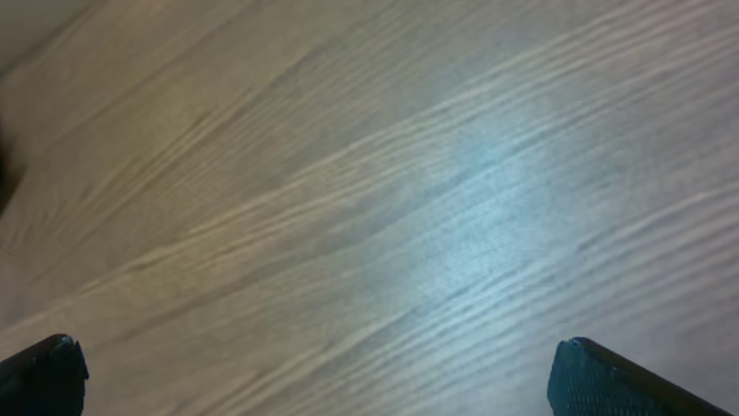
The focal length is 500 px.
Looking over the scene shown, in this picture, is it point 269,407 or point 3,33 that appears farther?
point 3,33

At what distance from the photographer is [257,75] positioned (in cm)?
53.9

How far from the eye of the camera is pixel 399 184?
467mm

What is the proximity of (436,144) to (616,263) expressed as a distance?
6.71 inches

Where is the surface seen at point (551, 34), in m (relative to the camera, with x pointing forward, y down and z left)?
(0.441, -0.150, -0.156)

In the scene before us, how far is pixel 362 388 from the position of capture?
1.478ft

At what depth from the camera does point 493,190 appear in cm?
43.9

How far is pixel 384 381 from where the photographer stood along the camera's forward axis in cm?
44.5

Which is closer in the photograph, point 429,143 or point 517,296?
point 517,296

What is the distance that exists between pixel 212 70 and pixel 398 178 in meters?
0.264

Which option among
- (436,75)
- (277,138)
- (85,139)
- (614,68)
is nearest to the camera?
(614,68)

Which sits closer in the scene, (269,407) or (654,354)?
(654,354)

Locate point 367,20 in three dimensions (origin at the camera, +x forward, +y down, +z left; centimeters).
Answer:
(50.4, -19.1, 0.3)

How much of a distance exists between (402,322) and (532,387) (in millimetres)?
111

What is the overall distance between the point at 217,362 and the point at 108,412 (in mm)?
155

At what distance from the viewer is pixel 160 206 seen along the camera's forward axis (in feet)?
1.825

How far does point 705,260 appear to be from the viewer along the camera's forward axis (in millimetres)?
384

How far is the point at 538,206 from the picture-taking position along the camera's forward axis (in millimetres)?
426

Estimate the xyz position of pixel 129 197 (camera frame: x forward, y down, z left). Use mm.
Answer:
(574, -12, 288)

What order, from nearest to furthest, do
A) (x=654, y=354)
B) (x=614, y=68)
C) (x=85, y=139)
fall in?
(x=654, y=354) → (x=614, y=68) → (x=85, y=139)

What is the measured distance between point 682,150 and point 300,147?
12.76 inches

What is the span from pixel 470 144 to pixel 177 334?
1.173ft

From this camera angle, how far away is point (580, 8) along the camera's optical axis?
43.7 centimetres
